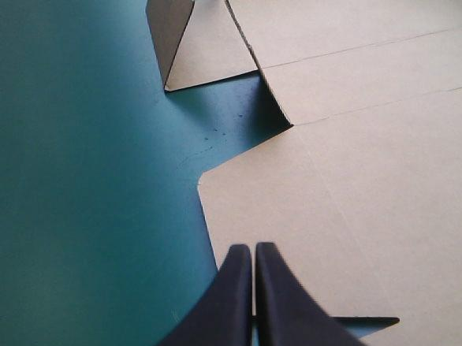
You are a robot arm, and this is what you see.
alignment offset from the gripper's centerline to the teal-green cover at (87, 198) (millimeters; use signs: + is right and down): -130, 62
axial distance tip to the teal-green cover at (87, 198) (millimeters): 189
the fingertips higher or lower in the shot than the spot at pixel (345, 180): lower
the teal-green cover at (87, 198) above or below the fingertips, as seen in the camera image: above
